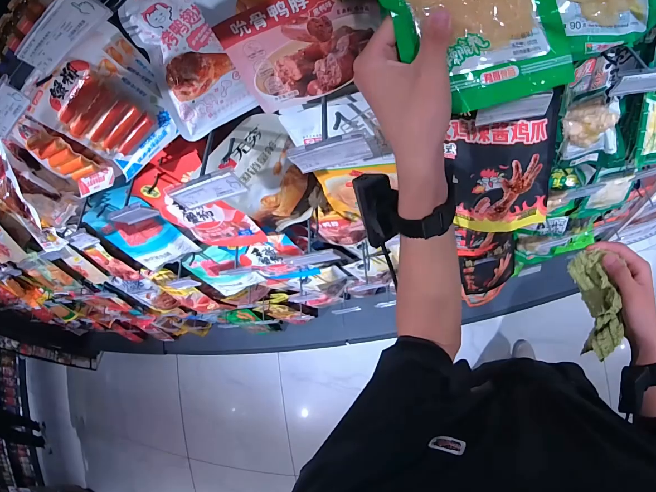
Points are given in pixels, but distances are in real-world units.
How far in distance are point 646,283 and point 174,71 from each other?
0.65 meters

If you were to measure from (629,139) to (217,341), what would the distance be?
2.05 meters

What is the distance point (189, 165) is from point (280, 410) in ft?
5.29

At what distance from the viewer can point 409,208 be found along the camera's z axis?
280 millimetres

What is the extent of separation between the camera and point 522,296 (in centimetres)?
132.9

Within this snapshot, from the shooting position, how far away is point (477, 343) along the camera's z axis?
148.6cm

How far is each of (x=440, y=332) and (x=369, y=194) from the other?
0.17 metres

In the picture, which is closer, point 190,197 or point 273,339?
point 190,197

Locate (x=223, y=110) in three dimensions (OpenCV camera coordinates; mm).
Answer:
(-147, -179, 428)

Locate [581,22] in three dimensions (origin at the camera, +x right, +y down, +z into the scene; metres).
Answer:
(0.256, -0.226, 0.223)

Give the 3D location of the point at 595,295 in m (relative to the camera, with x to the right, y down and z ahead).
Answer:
(0.332, 0.076, 0.335)

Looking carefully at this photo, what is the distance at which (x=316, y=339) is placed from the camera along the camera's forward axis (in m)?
1.64

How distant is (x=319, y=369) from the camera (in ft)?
5.74

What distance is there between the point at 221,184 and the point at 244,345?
1.68 m

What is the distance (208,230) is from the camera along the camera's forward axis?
662mm

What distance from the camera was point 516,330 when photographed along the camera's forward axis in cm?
142.1

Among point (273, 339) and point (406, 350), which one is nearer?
point (406, 350)

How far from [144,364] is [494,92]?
2.75m

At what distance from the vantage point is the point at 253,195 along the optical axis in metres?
0.56

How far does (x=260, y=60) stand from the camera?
0.33 metres
